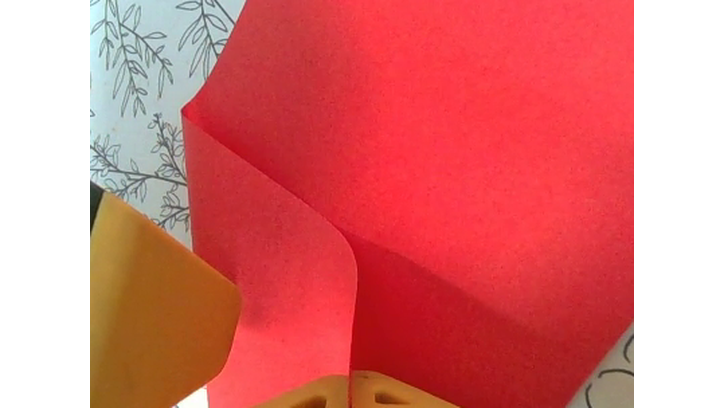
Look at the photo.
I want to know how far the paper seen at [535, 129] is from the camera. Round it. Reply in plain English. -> The z-distance from the camera to the paper seen at [535, 129] is 8 centimetres.
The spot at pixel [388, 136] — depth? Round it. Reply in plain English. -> In camera coordinates, the spot at pixel [388, 136] has a depth of 10 centimetres.
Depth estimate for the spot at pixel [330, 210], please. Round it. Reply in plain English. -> The z-distance from the camera to the spot at pixel [330, 210] is 10 centimetres.
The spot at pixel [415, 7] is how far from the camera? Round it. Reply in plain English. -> The depth of the spot at pixel [415, 7] is 9 centimetres.
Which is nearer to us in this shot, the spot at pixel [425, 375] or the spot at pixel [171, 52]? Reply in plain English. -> The nearer to the camera, of the spot at pixel [425, 375] and the spot at pixel [171, 52], is the spot at pixel [425, 375].
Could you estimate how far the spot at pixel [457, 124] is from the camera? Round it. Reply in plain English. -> Measured from the camera, the spot at pixel [457, 124] is 9 centimetres away.
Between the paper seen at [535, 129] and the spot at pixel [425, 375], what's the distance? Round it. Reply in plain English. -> The distance separating the paper seen at [535, 129] and the spot at pixel [425, 375] is roughly 4 centimetres.
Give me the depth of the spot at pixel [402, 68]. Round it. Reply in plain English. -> From where the picture was taken, the spot at pixel [402, 68] is about 9 centimetres away.
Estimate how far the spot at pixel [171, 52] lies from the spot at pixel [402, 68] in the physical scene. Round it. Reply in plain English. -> Straight-line distance, the spot at pixel [402, 68] to the spot at pixel [171, 52]: 7 centimetres.
